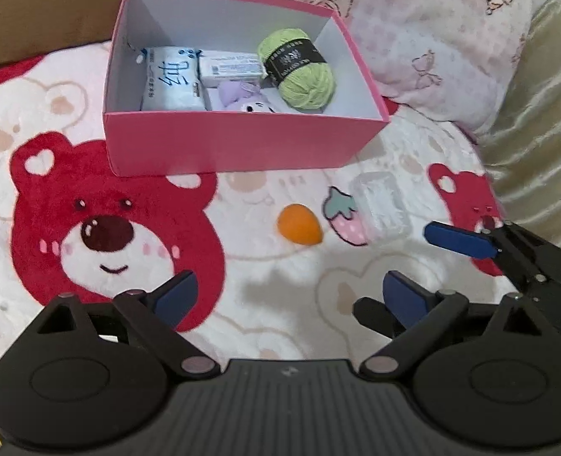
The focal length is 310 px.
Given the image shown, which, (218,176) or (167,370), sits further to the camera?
(218,176)

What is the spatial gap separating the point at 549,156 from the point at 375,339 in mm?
755

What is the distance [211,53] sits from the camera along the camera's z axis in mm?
386

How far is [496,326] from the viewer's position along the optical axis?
68mm

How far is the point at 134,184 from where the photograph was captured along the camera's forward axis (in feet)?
0.973

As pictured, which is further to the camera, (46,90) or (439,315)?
(46,90)

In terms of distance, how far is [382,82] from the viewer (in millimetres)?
472

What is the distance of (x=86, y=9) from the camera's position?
0.267 m

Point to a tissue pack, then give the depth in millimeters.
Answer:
(173, 82), 325 millimeters

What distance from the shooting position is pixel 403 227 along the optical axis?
14.72 inches

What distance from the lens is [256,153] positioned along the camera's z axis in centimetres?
31.4

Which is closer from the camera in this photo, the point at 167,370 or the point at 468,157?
the point at 167,370

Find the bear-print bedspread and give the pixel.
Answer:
[11, 110]

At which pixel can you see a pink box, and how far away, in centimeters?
[238, 143], 28.9 centimeters

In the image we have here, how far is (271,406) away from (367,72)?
367mm

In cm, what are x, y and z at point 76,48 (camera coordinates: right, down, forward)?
(-28.2, -23.5, 30.7)

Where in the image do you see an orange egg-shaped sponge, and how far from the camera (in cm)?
(298, 224), 32.3 cm

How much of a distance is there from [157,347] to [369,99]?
34.9 cm

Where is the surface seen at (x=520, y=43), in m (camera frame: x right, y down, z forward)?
(0.476, -0.351, 0.400)

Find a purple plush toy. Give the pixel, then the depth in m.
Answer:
(246, 98), 0.339 m

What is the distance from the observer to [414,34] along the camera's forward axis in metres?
0.406

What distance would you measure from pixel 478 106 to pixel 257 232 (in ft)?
1.654

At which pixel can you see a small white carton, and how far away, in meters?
(231, 66), 0.358 meters
